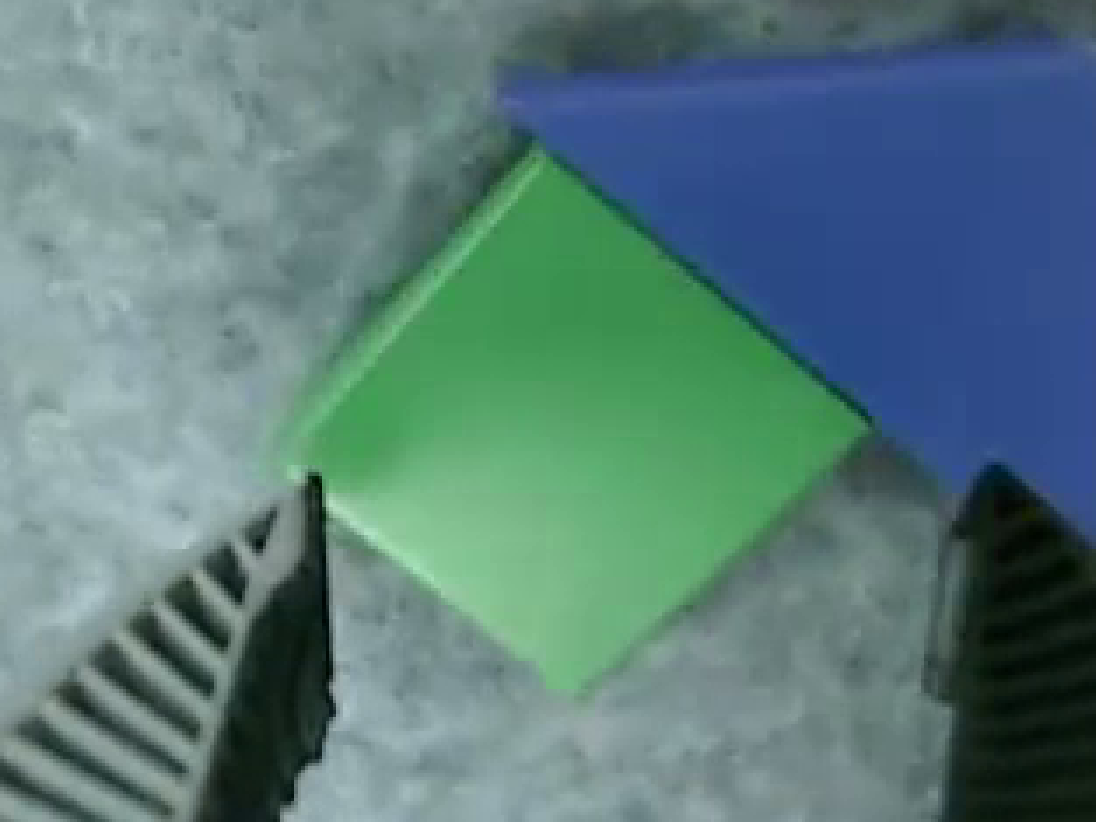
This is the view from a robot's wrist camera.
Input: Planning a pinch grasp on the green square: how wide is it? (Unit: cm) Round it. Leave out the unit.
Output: 4
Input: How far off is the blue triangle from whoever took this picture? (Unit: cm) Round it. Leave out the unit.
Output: 12
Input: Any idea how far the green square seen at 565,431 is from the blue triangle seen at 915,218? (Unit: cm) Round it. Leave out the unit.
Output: 3
